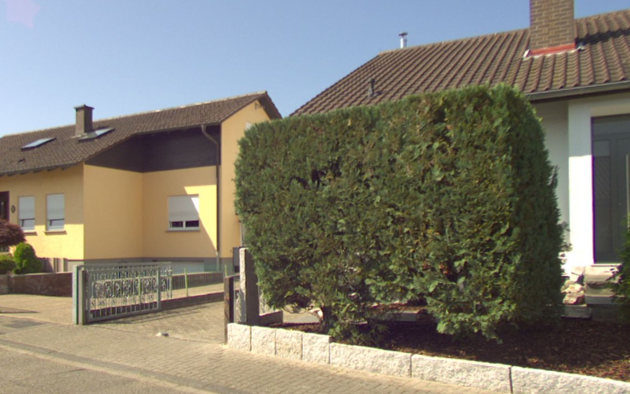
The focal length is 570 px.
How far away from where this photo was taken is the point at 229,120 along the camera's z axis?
20.7m

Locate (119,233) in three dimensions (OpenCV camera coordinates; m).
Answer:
(-7.21, 1.27, 20.08)

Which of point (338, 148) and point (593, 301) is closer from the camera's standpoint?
point (338, 148)

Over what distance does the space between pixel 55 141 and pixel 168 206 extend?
6.68 m

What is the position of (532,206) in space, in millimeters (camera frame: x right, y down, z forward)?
(2130, 100, 6065)

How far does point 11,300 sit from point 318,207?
1112 cm

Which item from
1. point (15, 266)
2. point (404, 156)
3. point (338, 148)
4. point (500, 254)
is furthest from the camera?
point (15, 266)

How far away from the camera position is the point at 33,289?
643 inches

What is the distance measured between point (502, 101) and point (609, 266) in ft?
16.5

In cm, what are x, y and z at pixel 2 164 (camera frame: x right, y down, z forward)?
(-1227, -128, 2080)

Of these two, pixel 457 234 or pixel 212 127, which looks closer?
pixel 457 234

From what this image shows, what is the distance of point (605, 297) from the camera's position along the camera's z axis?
8.00 meters

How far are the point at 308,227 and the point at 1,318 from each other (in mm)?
7479

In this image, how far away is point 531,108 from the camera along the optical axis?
6.55 meters

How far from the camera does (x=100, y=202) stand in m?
19.3

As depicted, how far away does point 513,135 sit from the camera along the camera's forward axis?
5923 mm

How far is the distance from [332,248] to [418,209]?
1.19 metres

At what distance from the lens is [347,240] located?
671cm

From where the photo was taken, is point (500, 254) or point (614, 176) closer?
point (500, 254)

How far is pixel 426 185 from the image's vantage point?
6.19 meters

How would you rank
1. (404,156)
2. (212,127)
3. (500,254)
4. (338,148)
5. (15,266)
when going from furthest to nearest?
(212,127) > (15,266) > (338,148) > (404,156) > (500,254)

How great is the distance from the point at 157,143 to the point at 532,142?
17.0 meters

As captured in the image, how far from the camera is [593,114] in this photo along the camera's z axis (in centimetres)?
1012
